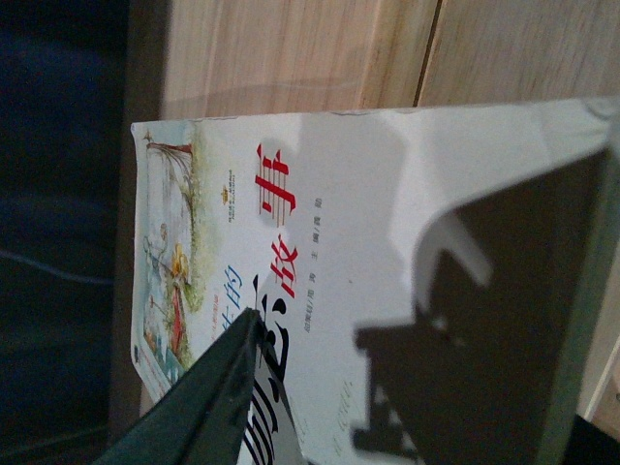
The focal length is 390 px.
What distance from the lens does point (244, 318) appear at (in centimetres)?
9.3

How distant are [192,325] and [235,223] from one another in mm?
56

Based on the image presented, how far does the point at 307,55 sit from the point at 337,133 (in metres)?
0.073

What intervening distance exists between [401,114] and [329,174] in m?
0.020

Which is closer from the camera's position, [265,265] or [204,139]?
[265,265]

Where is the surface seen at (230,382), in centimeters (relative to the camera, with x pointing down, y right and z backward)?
(2.9, -1.6, -7.6)

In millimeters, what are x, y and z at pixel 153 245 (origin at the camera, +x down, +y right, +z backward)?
(4, -77, -188)

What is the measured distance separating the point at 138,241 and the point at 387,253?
18.5cm

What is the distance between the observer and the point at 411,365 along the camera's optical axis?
65mm

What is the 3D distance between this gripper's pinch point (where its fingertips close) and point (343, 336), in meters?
0.024

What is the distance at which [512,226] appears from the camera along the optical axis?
0.049m

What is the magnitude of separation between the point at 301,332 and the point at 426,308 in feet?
0.114

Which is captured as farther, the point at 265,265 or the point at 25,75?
the point at 25,75

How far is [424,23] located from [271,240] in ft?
0.240

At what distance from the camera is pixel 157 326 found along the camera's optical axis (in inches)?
7.43

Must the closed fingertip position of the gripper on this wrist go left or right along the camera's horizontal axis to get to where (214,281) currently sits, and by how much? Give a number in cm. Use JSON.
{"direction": "left", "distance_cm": 4.0}

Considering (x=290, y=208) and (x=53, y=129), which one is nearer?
(x=290, y=208)

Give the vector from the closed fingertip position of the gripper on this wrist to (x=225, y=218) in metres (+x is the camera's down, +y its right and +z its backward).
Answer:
(-0.028, -0.034, -0.020)

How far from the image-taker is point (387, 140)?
0.066 m

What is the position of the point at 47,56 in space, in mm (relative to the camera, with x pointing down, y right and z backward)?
(-179, -259, -378)

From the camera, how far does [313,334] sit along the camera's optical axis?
8.4cm

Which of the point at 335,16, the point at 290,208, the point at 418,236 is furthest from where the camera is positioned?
the point at 335,16

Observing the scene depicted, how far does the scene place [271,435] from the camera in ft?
0.325

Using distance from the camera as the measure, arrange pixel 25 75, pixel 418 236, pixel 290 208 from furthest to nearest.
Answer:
1. pixel 25 75
2. pixel 290 208
3. pixel 418 236

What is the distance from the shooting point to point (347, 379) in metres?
0.076

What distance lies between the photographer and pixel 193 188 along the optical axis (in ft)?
0.459

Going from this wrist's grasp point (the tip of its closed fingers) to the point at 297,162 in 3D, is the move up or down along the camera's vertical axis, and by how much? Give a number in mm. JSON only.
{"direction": "up", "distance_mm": 39}
